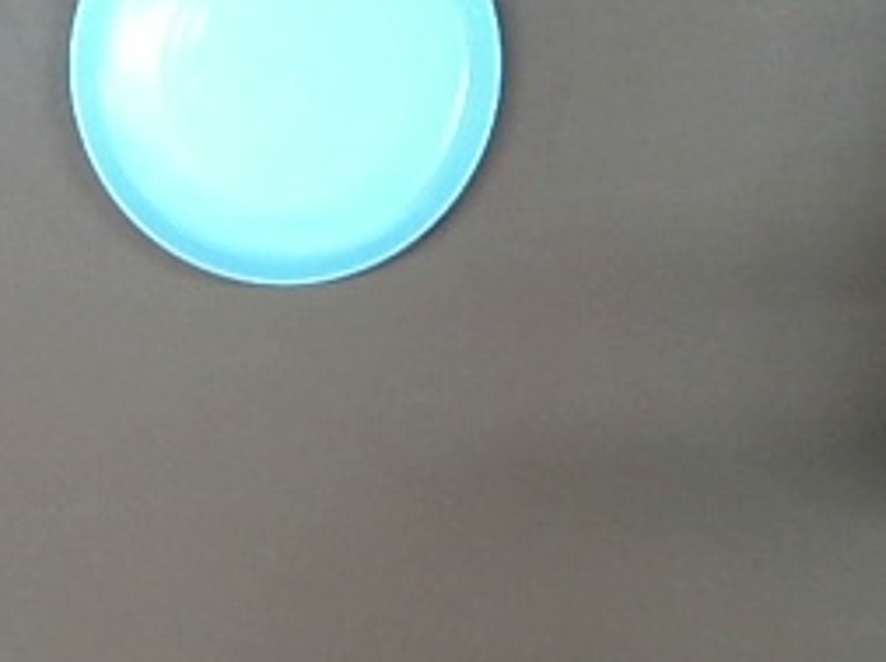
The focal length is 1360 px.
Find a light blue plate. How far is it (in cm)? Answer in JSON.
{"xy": [285, 29], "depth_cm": 59.2}
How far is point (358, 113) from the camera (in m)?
0.597
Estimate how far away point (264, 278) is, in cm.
60.5
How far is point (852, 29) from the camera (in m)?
0.586
